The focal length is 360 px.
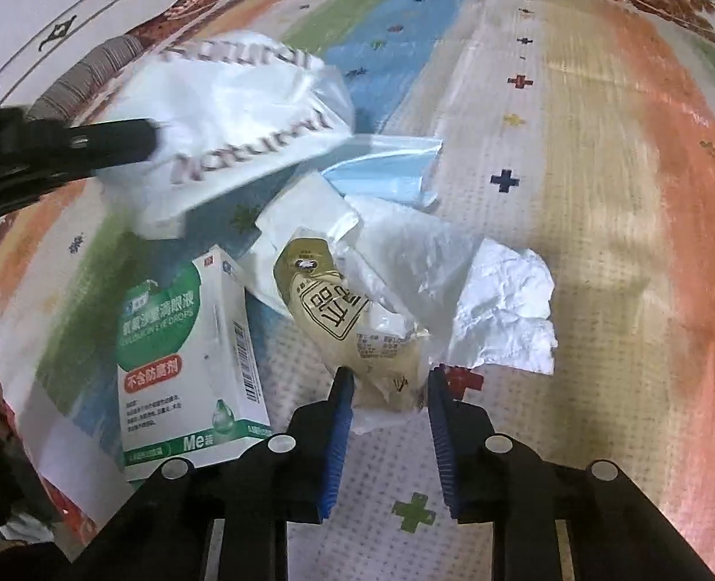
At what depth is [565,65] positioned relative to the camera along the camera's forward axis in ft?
0.780

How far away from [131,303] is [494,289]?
17.5 cm

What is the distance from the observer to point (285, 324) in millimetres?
168

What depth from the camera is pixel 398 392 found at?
0.111 m

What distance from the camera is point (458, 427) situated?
3.25 inches

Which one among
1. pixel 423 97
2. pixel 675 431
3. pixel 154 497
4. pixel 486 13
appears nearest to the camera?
pixel 154 497

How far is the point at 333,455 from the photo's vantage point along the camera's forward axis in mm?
78

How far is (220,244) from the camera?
0.206 m

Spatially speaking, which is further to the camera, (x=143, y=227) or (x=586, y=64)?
(x=586, y=64)

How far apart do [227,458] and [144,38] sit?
962 millimetres

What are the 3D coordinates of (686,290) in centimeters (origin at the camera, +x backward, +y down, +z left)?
(-13.1, 0.0, -17.7)

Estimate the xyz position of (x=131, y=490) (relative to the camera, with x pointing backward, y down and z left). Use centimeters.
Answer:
(-13.9, 10.5, 12.4)

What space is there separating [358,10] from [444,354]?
0.471 m

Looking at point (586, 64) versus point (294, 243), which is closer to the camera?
point (294, 243)

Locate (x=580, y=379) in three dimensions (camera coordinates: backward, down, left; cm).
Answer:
(-12.6, 3.8, -9.4)

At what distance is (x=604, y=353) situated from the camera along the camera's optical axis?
12.8 cm

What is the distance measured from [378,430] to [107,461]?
161 mm

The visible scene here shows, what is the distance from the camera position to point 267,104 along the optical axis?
0.152 meters

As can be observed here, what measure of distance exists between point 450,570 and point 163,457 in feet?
0.396

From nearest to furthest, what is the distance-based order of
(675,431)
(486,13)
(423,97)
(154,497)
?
1. (154,497)
2. (675,431)
3. (423,97)
4. (486,13)

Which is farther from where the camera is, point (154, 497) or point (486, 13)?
point (486, 13)

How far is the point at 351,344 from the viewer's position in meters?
0.112

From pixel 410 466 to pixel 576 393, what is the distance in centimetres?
7.5
